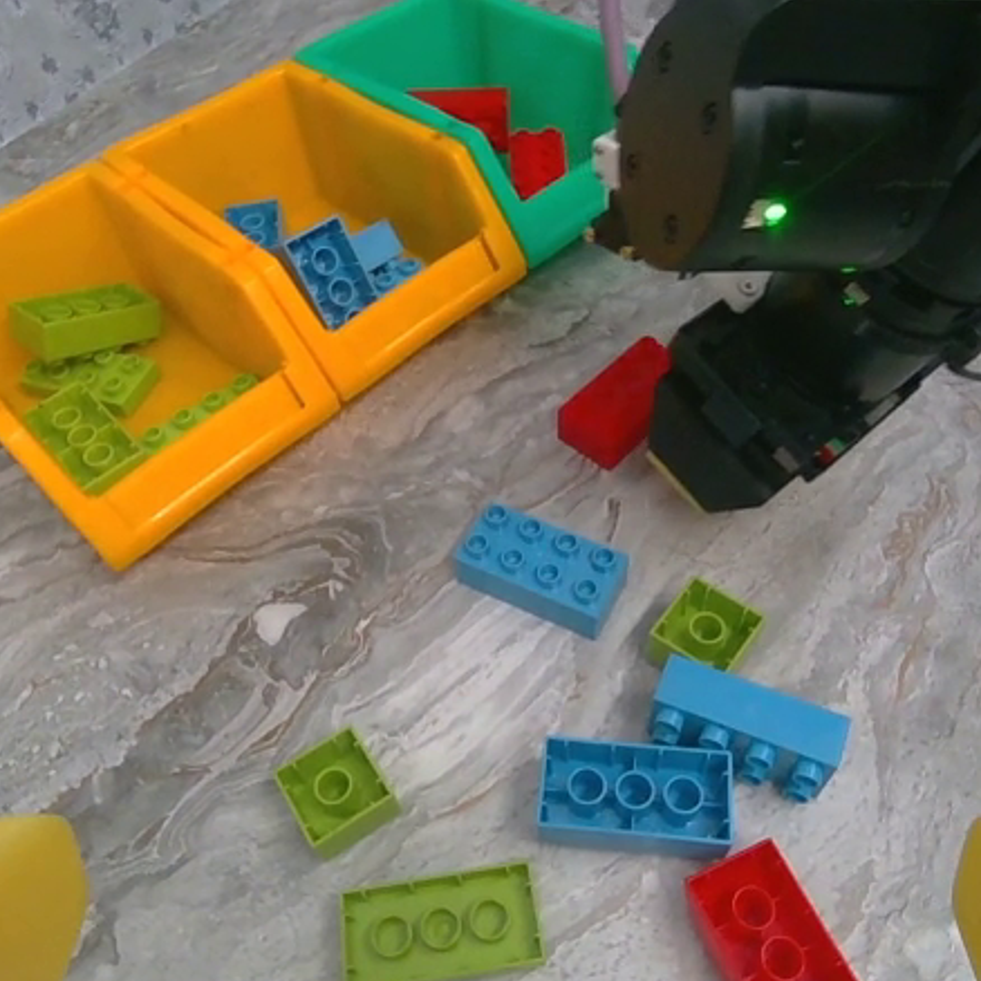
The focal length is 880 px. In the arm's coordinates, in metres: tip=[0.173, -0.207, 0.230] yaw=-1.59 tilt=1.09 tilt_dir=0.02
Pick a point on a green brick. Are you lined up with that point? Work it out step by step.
Green brick: pixel (444, 928)
Spot straight below the gripper: below the image
Offset right in the image ≈ -0.040 m
Offset up in the image ≈ 0.040 m
Image right, in the arm's axes = (cos(yaw), sin(yaw)) = (cos(-1.59), sin(-1.59)) = (-0.019, -1.000)
Image up, in the arm's axes = (-sin(yaw), cos(yaw)) = (1.000, -0.019)
Move = offset right × image right + offset up × image up = -0.040 × (-0.019, -1.000) + 0.040 × (1.000, -0.019) = (0.041, 0.039) m
Target = tip + move = (0.173, -0.207) + (0.041, 0.039) = (0.214, -0.168) m
Distance to move = √(0.041² + 0.039²) = 0.057 m
Lined up (within 0.02 m)? 0.057 ≥ 0.02, so no
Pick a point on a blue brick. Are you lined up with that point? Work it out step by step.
Blue brick: pixel (630, 798)
Spot straight below the gripper: below the image
Offset right in the image ≈ 0.023 m
Offset up in the image ≈ 0.080 m
Image right, in the arm's axes = (cos(yaw), sin(yaw)) = (cos(-1.59), sin(-1.59)) = (-0.019, -1.000)
Image up, in the arm's axes = (-sin(yaw), cos(yaw)) = (1.000, -0.019)
Move = offset right × image right + offset up × image up = 0.023 × (-0.019, -1.000) + 0.080 × (1.000, -0.019) = (0.080, -0.025) m
Target = tip + move = (0.173, -0.207) + (0.080, -0.025) = (0.253, -0.232) m
Distance to move = √(0.080² + (-0.025)²) = 0.084 m
Lined up (within 0.02 m)? 0.084 ≥ 0.02, so no
